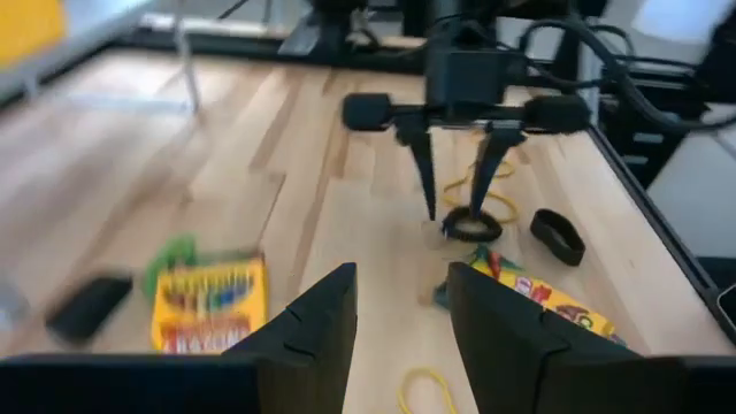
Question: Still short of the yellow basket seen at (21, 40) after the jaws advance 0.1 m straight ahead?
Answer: yes

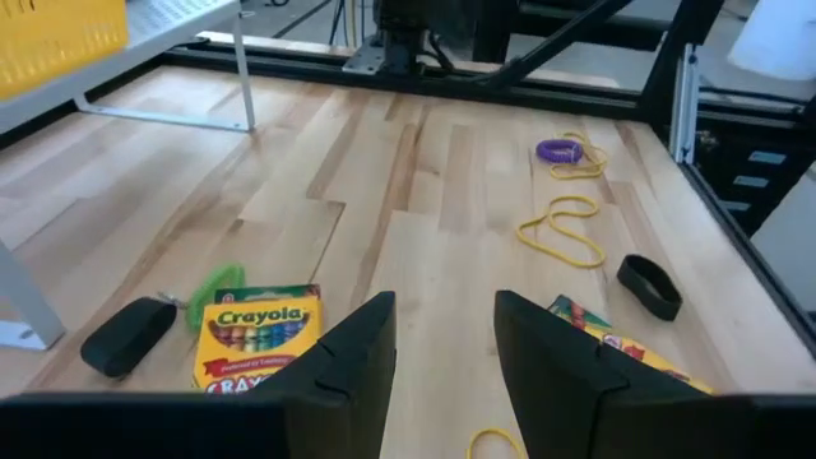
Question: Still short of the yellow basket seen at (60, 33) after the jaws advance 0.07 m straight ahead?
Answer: yes

